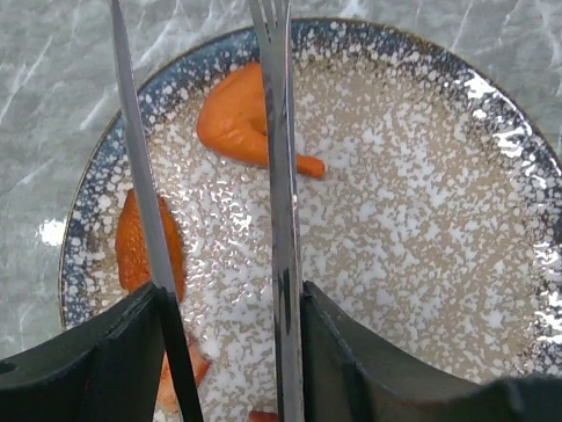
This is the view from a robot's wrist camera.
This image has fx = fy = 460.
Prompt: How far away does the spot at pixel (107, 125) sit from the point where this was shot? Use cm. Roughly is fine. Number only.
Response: 25

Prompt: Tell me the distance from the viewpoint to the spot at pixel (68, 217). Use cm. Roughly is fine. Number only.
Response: 22

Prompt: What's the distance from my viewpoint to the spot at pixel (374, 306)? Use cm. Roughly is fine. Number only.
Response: 25

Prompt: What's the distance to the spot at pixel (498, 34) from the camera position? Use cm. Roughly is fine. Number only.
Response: 29

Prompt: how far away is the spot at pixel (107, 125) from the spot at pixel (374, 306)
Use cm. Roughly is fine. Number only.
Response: 18

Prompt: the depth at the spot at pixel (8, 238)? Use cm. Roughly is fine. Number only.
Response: 24

